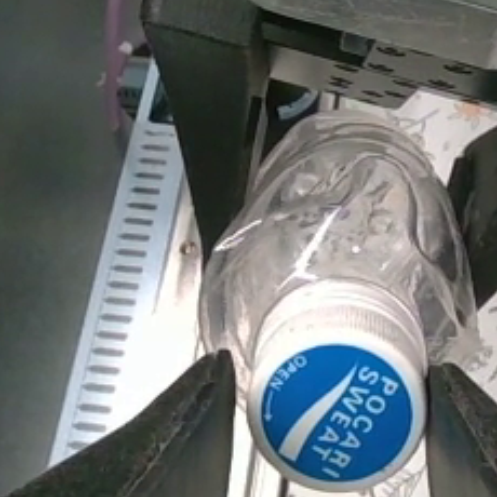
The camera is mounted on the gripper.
Tell me the width of the white cap @ [336, 396] in the real world. A rough figure will do.
27 millimeters

